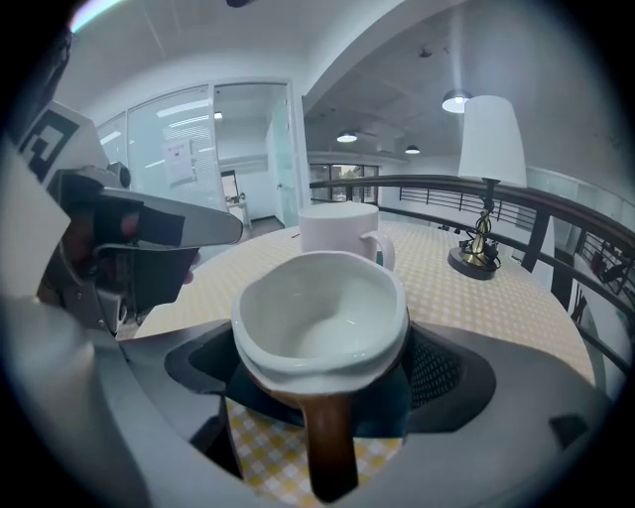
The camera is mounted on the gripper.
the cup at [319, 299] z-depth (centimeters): 11
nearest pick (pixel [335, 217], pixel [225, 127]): pixel [335, 217]
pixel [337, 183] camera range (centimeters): 138
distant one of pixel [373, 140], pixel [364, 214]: pixel [373, 140]
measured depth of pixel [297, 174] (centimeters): 166
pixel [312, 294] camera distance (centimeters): 11
